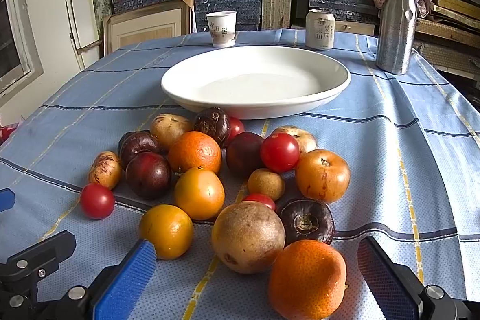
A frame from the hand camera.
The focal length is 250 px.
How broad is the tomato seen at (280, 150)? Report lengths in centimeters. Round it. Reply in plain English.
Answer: A gripper closing on the tomato seen at (280, 150) needs an opening of about 3 cm.
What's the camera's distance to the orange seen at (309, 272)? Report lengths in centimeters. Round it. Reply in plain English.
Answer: From where the picture was taken, the orange seen at (309, 272) is about 11 cm away.
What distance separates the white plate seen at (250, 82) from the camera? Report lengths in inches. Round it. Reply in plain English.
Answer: The range from the camera to the white plate seen at (250, 82) is 14 in.
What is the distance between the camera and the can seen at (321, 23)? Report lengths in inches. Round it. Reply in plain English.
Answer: In camera coordinates, the can seen at (321, 23) has a depth of 18 in.
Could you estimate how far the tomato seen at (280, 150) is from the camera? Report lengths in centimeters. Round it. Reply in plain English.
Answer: From the lens, the tomato seen at (280, 150) is about 19 cm away.
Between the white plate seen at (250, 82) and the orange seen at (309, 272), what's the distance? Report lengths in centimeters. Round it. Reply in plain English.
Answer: In the real scene, the white plate seen at (250, 82) and the orange seen at (309, 272) are separated by 31 cm, point to point.
